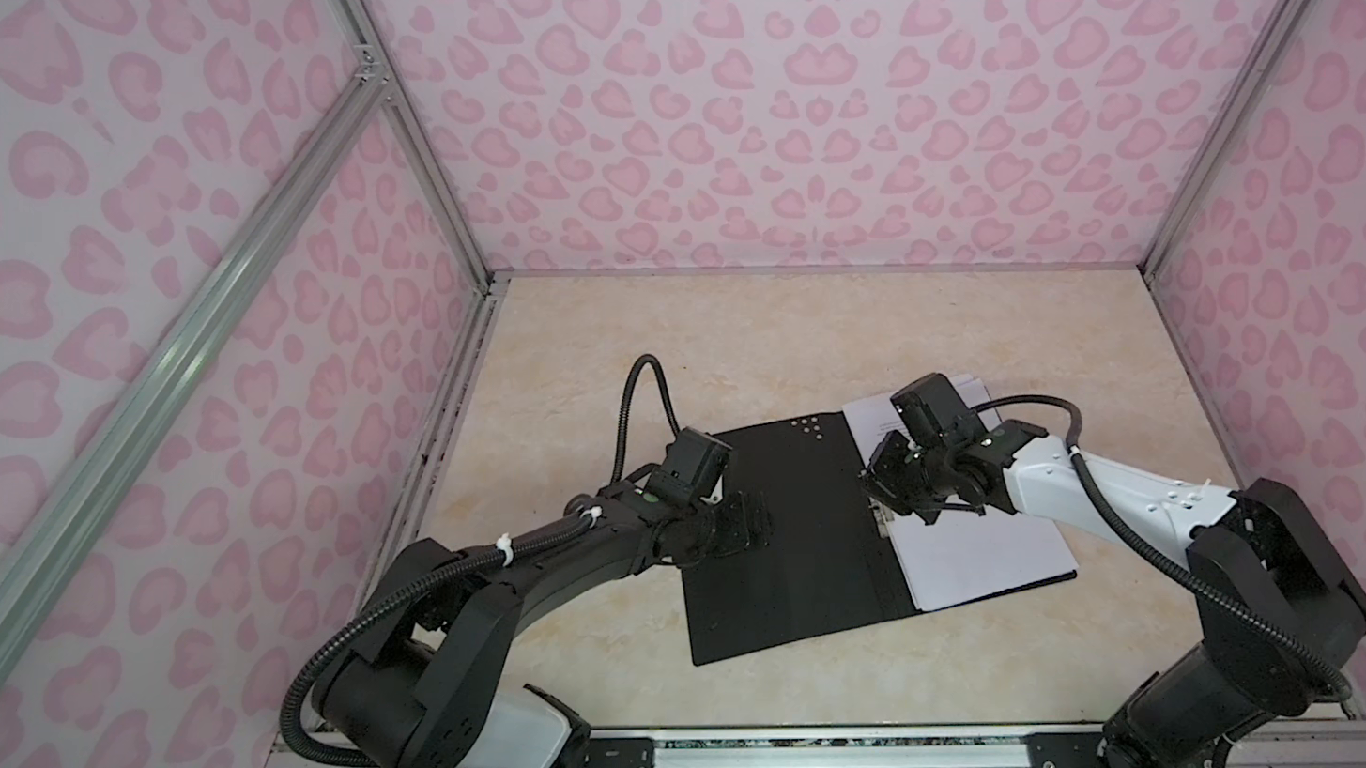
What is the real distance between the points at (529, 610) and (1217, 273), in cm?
108.7
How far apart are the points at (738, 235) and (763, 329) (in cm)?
17.6
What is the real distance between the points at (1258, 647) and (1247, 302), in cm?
74.4
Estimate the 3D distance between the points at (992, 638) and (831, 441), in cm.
32.6
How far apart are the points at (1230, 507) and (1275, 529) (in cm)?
4.1
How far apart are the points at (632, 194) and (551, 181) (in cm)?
12.8
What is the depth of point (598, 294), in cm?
121.9
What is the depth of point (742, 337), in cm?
114.0
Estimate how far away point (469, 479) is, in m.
0.995
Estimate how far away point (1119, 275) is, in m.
1.241
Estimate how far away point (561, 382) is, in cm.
109.3
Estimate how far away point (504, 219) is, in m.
1.186
